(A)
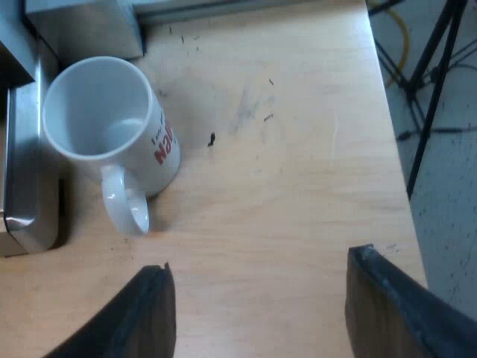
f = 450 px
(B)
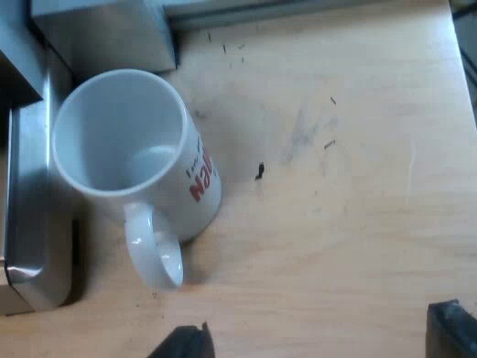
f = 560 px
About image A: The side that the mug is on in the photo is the left.
